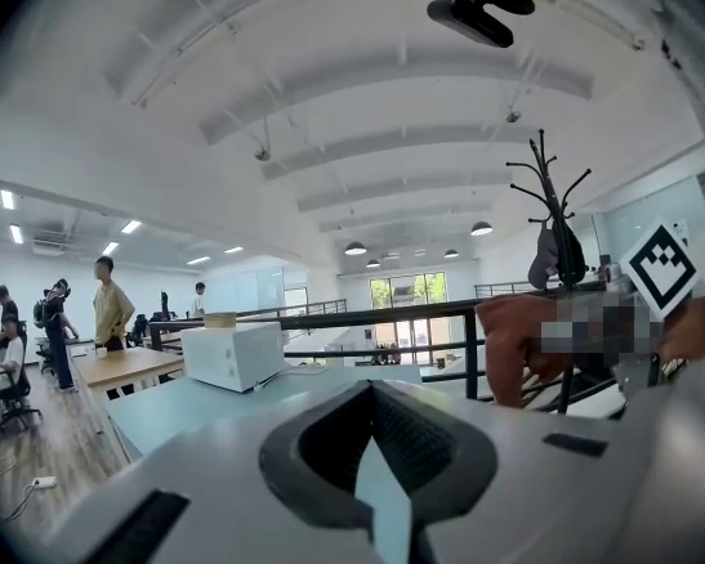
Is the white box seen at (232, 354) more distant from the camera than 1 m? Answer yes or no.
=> no
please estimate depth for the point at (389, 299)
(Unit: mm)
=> Estimated at 5995 mm.
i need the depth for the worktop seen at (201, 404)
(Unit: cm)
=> 55 cm or so.
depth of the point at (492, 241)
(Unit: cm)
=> It's 526 cm away.
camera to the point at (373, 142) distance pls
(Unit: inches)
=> It's about 119 in away.
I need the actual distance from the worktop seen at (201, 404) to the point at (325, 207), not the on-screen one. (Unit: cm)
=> Somewhere around 501 cm.
